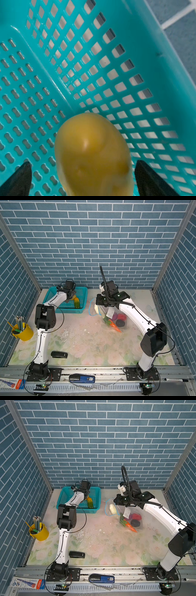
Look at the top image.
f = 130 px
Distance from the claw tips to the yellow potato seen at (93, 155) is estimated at 0.5 inches.
